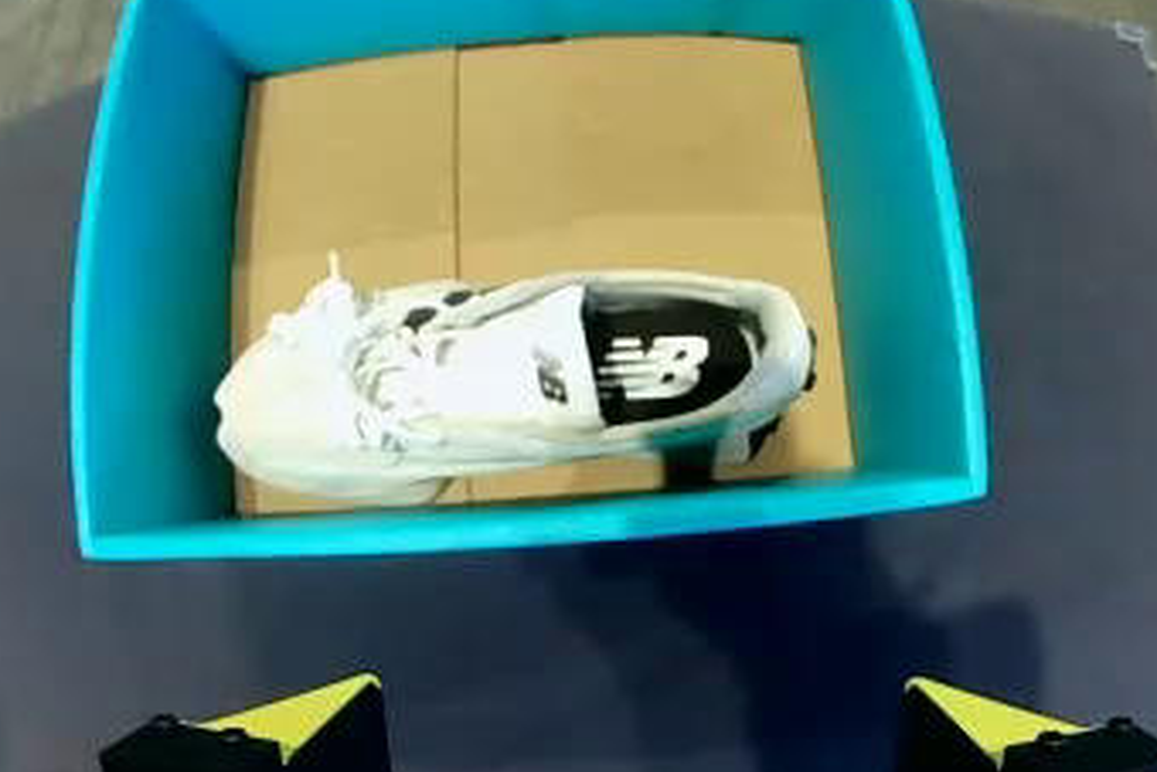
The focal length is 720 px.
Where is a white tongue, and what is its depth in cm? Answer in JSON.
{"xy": [518, 368], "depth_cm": 27.2}
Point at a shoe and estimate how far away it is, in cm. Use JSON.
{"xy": [382, 396], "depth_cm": 28.7}
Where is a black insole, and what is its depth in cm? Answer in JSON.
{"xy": [672, 358], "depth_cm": 33.5}
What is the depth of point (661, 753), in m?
0.379
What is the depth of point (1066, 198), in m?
0.408
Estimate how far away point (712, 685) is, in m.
0.383
